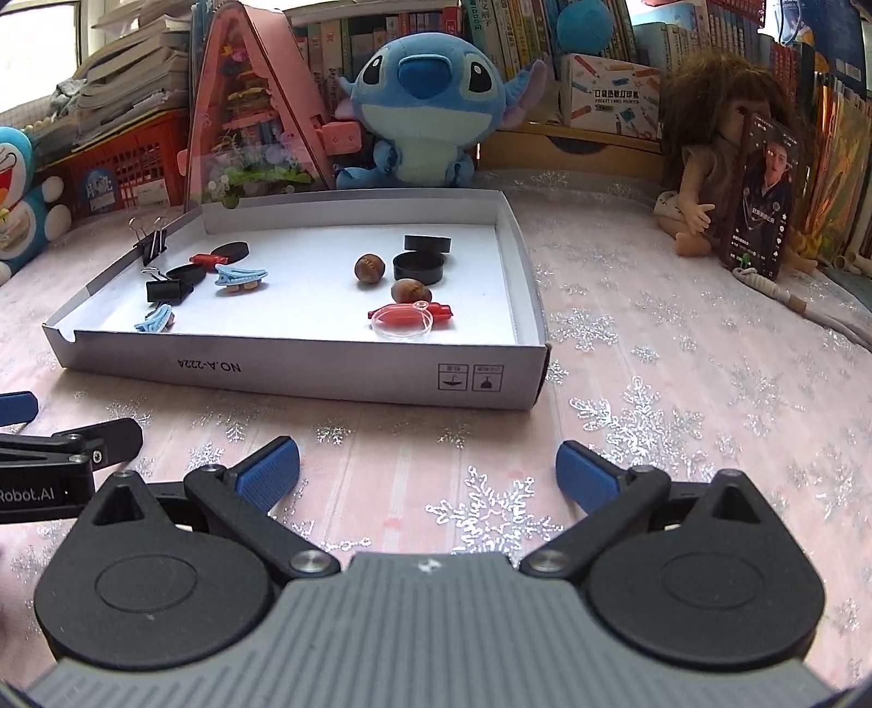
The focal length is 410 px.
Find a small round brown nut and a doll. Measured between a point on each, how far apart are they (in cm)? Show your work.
Small round brown nut: pixel (404, 291), depth ≈ 23.0 cm
Doll: pixel (707, 102), depth ≈ 28.6 cm
Gap across the image ≈ 36.9 cm
Depth gap = 28.6 - 23.0 = 5.6 cm
Distance = √(gap across the image² + depth gap²) = √(36.9² + 5.6²) = 37.3 cm
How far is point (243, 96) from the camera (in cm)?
32.6
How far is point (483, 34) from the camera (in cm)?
39.3
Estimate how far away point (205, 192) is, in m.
0.373
